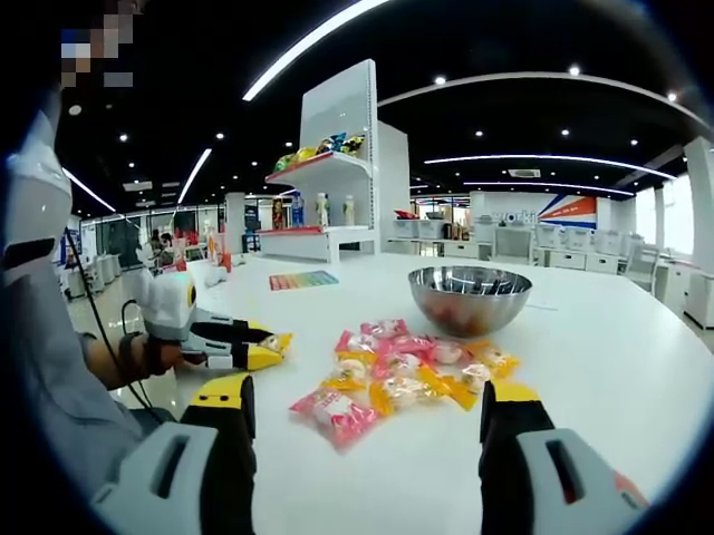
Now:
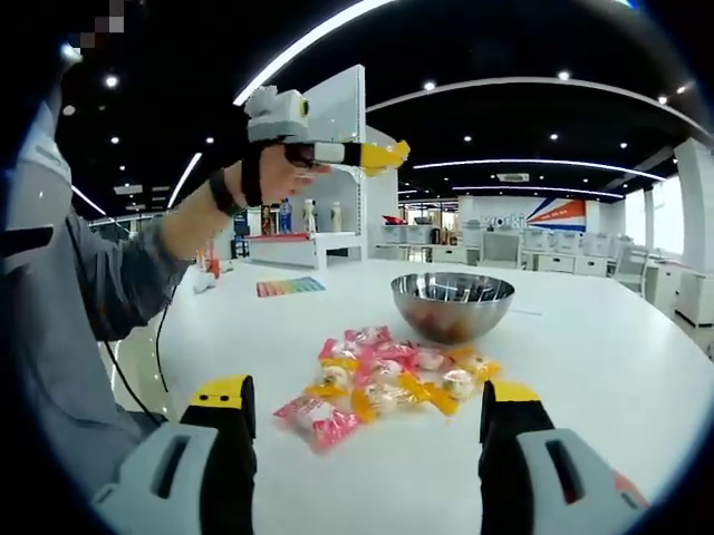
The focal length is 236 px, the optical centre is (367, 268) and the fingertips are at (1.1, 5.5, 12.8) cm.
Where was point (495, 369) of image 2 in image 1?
[512, 363]
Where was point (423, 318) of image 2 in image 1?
[441, 311]
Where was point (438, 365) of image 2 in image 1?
[457, 358]
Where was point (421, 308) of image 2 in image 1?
[439, 300]
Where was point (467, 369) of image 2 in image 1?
[486, 363]
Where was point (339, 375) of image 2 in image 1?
[357, 368]
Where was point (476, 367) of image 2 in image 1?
[495, 361]
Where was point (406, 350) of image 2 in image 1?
[424, 343]
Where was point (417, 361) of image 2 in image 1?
[435, 355]
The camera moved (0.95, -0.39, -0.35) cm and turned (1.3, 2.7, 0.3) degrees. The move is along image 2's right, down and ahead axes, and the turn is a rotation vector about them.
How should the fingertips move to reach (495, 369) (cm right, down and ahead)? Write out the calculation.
Match in image 1: (512, 363)
Lens distortion: too large to triangulate
Depth ≈ 23.6 cm
Right of the camera ≈ 15.6 cm
Down from the camera ≈ 12.2 cm
Offset = (right, down, depth) − fingertips = (15.6, 12.2, 23.6) − (1.1, 5.5, 12.8) = (14.5, 6.7, 10.8) cm
Between the fingers? no
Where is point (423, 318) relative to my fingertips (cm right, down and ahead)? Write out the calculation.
Match in image 1: (441, 311)
Lens distortion: small
With the camera's turn undone = (441, 311) rotated by (-1.3, -2.7, -0.3) degrees = (429, 316)
Shift in x = 429 − 423 = 6 px, too small to triangulate
Depth ≈ 30.2 cm
Right of the camera ≈ 7.4 cm
Down from the camera ≈ 6.6 cm
Offset = (right, down, depth) − fingertips = (7.4, 6.6, 30.2) − (1.1, 5.5, 12.8) = (6.3, 1.1, 17.4) cm
Between the fingers? no
